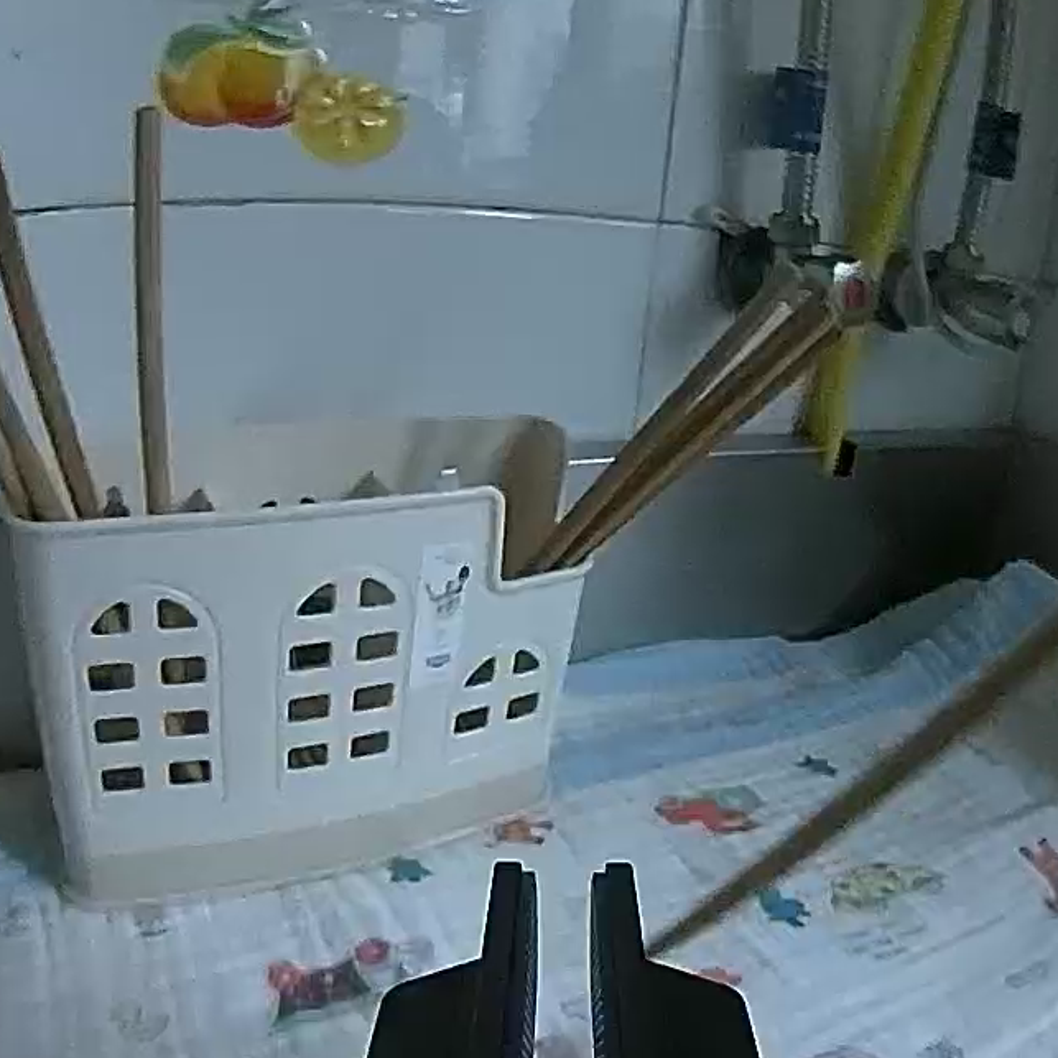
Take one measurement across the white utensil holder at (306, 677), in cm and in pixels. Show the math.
Actual size: about 15.5 cm
Edges: (277, 426), (342, 866)
Size in pixels = sqrt((342 - 277)^2 + (866 - 426)^2) = 445 px
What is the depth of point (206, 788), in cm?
31.0
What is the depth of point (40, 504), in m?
0.24
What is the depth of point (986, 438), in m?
0.62
